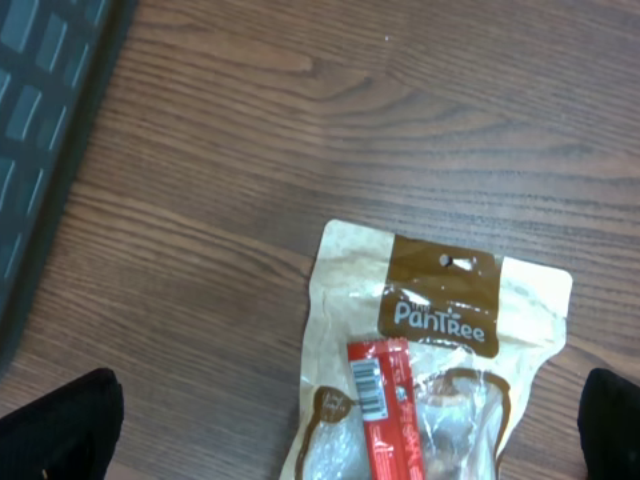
[request] The distance from the gripper fingertips to the snack pouch is what?
[reply] About 0.178 m.
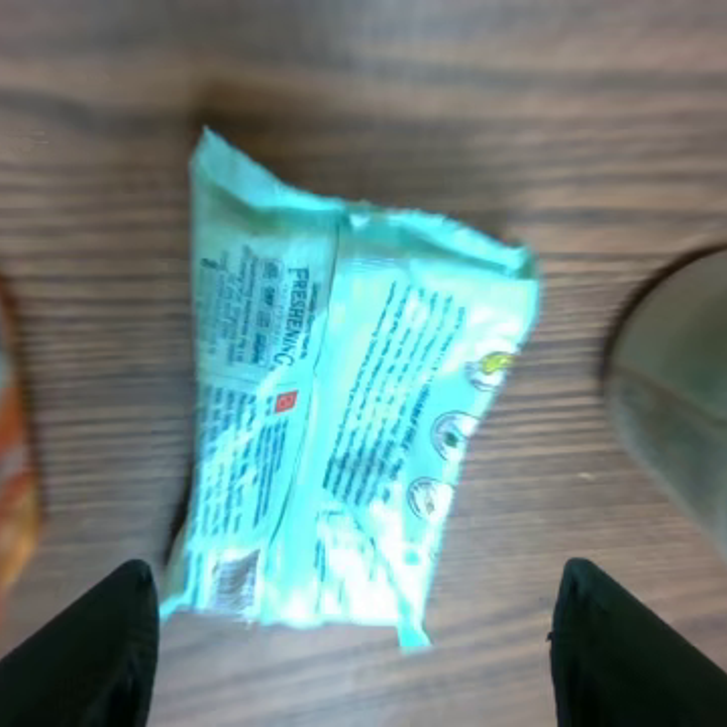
[request] The distance from the gripper fingertips to the pale green packet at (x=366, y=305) is what?
[reply] About 0.060 m.
